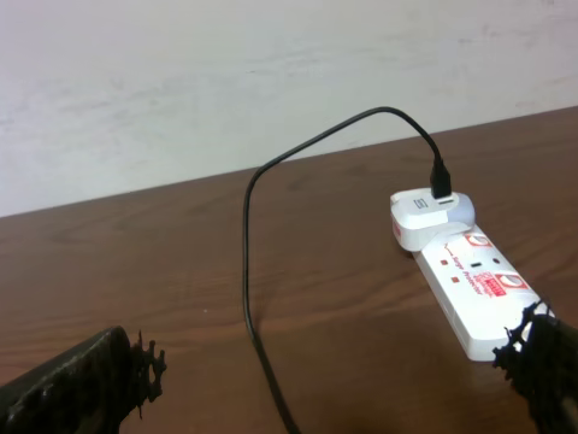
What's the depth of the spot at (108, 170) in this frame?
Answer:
Estimated at 61.8 centimeters.
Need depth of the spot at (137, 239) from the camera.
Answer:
Maybe 49.9 centimeters.
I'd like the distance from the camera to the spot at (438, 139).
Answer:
Somewhere near 58.0 centimeters.
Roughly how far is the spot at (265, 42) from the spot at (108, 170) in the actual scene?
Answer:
30.6 centimeters
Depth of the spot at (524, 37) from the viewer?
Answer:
It's 52.5 centimeters away.
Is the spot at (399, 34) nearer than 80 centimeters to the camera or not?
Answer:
yes
